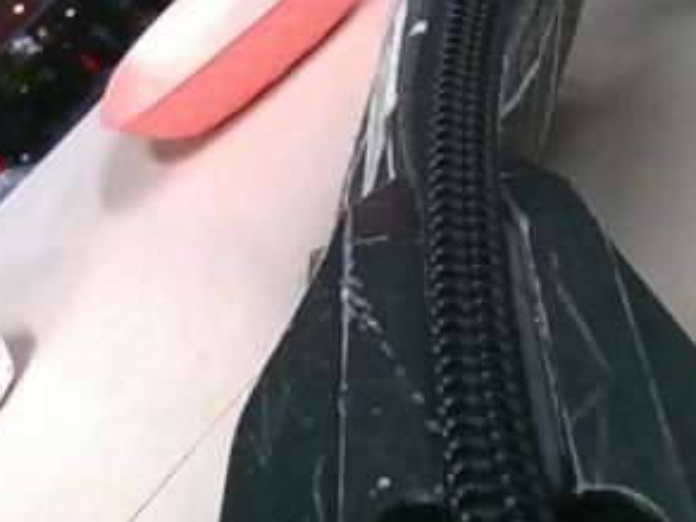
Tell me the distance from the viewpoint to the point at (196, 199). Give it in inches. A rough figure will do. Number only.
14
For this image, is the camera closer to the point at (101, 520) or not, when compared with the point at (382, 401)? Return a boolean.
false
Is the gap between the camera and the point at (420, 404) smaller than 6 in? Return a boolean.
true
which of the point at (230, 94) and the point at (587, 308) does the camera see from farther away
point at (230, 94)
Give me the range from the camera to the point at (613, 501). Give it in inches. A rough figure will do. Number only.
2
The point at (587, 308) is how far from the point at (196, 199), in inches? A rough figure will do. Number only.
12
